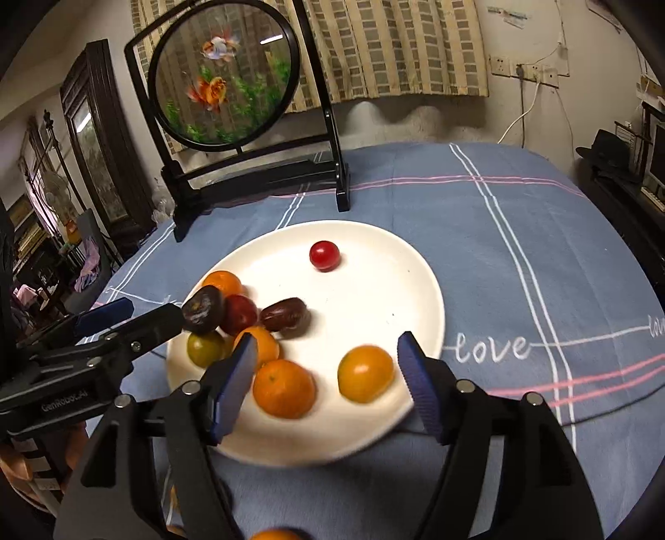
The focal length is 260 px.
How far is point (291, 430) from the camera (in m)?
0.158
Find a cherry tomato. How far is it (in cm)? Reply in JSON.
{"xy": [324, 256], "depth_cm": 26.1}
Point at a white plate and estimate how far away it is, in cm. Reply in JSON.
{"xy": [416, 266], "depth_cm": 21.6}
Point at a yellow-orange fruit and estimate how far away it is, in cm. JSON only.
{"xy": [366, 374], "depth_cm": 15.0}
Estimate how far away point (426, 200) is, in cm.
32.8
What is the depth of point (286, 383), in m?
0.155
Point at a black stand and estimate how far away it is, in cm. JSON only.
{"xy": [220, 75], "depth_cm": 30.1}
